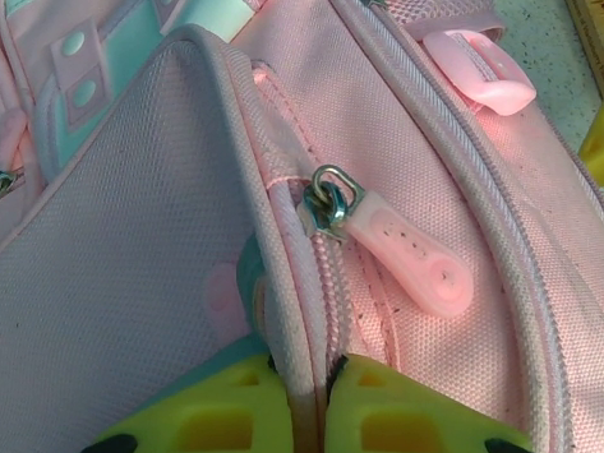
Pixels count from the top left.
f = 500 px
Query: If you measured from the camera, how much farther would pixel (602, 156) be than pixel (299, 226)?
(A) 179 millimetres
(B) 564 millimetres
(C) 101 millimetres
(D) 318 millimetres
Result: C
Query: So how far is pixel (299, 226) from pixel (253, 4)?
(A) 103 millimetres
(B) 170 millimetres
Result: A
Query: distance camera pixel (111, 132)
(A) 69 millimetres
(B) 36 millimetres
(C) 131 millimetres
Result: C
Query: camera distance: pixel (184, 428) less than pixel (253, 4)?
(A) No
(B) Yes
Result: B
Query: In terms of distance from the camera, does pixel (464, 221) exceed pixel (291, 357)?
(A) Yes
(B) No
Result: A
